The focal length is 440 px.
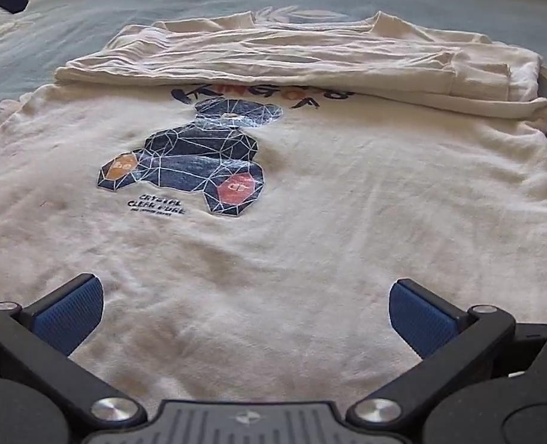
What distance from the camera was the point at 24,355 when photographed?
0.07 m

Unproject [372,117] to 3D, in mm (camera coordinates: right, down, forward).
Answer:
(67, -69, 290)

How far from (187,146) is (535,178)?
21.4 cm

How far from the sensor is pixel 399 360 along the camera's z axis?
16.1cm

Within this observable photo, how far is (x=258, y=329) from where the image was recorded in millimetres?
176

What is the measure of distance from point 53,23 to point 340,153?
1.942 feet

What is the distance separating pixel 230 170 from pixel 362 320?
0.12 metres

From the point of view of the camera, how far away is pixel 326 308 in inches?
7.14

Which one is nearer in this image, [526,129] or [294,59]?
[526,129]

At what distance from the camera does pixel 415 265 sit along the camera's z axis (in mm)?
195

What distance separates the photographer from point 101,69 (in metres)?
0.38

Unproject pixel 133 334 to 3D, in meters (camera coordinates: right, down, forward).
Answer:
(-0.057, 0.048, 0.176)

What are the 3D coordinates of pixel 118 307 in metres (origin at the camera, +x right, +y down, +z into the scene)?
(-0.067, 0.038, 0.185)

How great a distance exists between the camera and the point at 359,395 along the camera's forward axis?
0.15m

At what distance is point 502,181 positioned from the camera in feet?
0.75

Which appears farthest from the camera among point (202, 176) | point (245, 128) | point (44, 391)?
point (245, 128)

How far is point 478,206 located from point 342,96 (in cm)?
14.0

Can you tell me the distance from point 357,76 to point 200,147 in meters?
0.12

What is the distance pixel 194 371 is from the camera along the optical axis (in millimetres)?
164

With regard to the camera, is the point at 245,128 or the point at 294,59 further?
the point at 294,59

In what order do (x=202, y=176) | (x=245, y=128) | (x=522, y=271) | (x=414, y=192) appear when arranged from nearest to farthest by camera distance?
(x=522, y=271)
(x=414, y=192)
(x=202, y=176)
(x=245, y=128)

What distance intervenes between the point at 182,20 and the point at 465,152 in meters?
0.38

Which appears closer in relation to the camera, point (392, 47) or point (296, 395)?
point (296, 395)
